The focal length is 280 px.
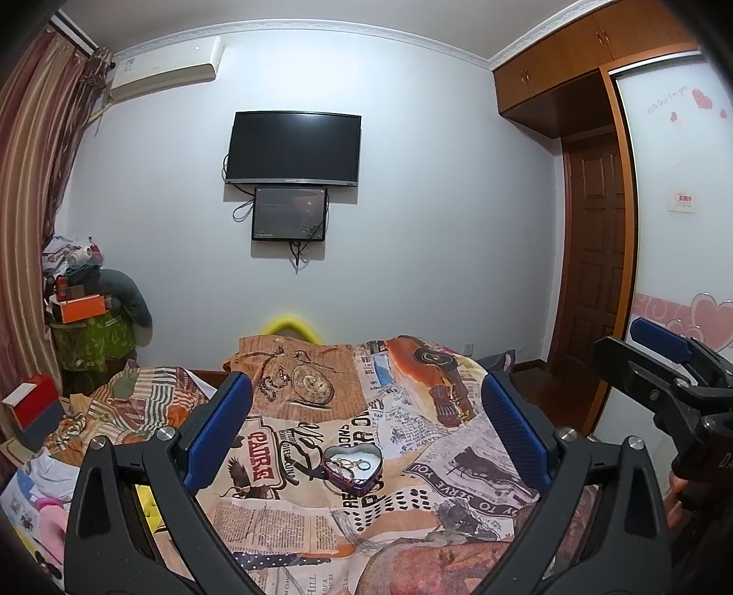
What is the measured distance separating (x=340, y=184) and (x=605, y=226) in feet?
6.087

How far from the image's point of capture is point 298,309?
157.1 cm

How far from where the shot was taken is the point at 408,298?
5.627ft

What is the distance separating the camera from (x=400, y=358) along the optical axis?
94.8cm

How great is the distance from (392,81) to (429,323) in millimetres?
1626

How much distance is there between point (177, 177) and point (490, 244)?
204.8 centimetres

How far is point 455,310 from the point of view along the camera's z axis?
5.939ft

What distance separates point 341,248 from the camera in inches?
61.65

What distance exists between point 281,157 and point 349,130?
41.2 centimetres

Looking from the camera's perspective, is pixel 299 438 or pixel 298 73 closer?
pixel 299 438

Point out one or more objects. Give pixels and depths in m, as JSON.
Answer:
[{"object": "bed", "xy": [321, 517], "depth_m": 0.304}, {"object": "small heart-shaped tin", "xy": [352, 469], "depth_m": 0.397}]

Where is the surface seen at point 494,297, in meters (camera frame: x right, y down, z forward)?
(0.911, 0.019, 1.874)

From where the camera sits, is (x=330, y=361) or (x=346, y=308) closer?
(x=330, y=361)

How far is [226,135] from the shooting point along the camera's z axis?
4.221 ft

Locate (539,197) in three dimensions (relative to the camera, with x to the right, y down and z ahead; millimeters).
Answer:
(1372, -779, 1837)

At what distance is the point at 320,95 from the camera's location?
136.6 centimetres

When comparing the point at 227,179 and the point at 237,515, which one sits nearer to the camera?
the point at 237,515

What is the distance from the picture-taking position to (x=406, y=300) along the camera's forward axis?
5.620ft
